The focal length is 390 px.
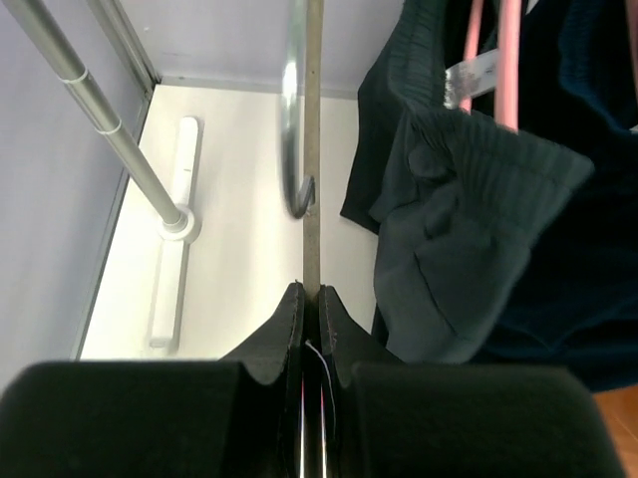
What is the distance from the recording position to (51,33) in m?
0.25

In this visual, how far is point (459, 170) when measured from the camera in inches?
6.95

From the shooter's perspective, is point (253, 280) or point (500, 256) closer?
point (500, 256)

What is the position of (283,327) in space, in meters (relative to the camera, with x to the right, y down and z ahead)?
(-0.009, 0.021, 0.097)

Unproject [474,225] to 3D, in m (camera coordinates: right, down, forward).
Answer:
(0.066, -0.007, 0.167)

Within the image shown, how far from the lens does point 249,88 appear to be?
0.68 meters

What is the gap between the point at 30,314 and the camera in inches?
18.50

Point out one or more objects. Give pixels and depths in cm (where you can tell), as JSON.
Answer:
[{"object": "black shorts", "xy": [469, 229], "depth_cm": 17.1}, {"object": "grey hanger", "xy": [312, 148]}]

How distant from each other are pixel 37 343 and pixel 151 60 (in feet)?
1.56

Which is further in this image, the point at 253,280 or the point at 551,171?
the point at 253,280

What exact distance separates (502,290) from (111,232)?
577 mm

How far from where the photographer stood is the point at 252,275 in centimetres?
56.3

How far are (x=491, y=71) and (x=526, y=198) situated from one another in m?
0.13

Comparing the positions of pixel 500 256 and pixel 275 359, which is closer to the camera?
pixel 275 359

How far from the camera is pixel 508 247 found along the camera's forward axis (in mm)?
151

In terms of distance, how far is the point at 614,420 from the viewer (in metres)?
0.44

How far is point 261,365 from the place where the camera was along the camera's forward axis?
2.78 inches

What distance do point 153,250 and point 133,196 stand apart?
9.8 cm
